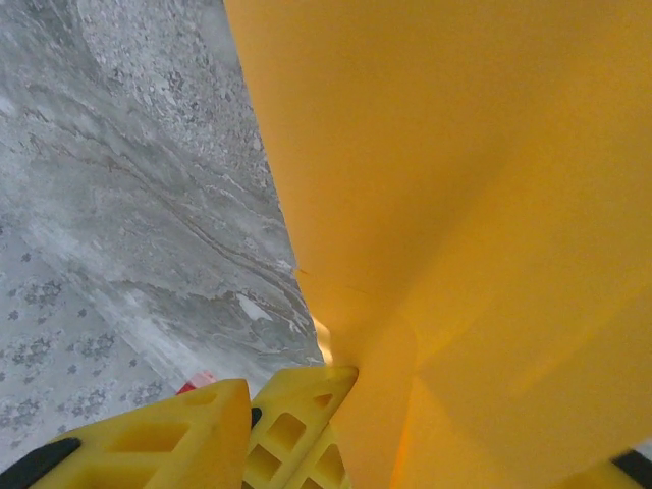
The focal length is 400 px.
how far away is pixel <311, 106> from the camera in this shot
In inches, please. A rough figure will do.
3 inches
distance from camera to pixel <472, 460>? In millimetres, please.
59 millimetres
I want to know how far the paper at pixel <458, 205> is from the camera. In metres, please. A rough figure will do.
0.08 metres
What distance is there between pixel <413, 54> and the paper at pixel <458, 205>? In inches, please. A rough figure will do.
1 inch
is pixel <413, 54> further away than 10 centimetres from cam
nope
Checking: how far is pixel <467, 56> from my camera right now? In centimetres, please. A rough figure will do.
6 centimetres
